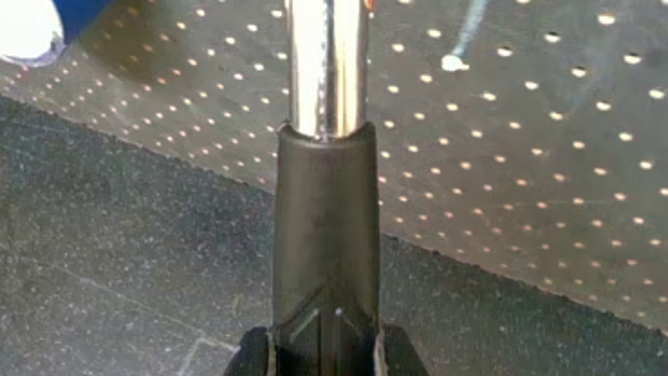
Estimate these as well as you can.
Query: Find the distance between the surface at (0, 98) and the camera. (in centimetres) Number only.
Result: 42.9
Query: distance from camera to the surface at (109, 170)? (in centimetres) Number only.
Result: 40.1
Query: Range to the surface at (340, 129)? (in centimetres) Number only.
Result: 7.5
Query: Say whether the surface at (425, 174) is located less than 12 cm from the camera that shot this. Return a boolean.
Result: false
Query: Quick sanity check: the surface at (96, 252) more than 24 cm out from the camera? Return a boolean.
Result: true
